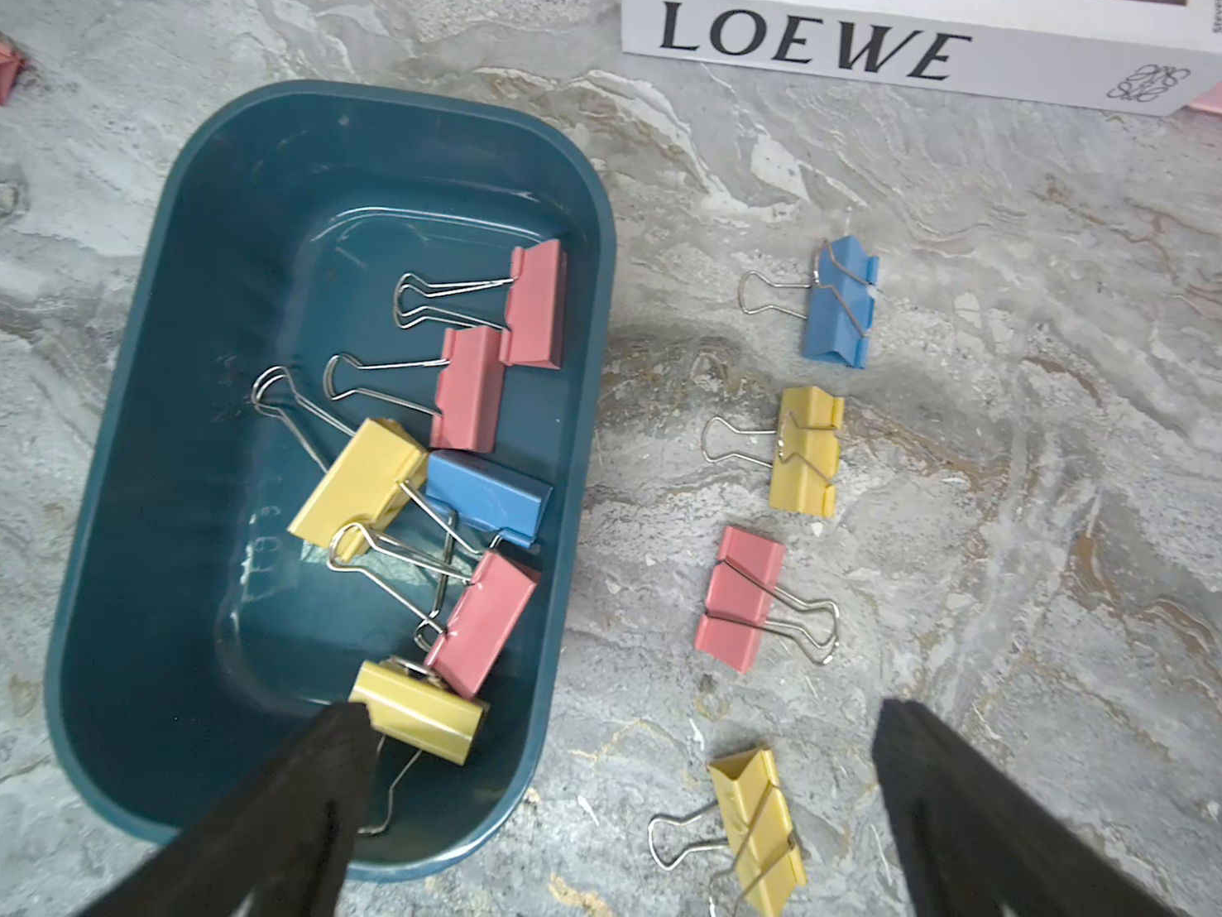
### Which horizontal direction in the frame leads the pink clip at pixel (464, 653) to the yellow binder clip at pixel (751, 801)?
right

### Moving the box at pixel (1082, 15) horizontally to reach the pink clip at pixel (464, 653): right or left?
left

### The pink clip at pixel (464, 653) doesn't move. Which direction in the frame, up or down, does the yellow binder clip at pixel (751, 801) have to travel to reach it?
up

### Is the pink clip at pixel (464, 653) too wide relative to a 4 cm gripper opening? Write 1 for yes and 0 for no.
0

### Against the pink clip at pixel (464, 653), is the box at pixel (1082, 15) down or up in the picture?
up

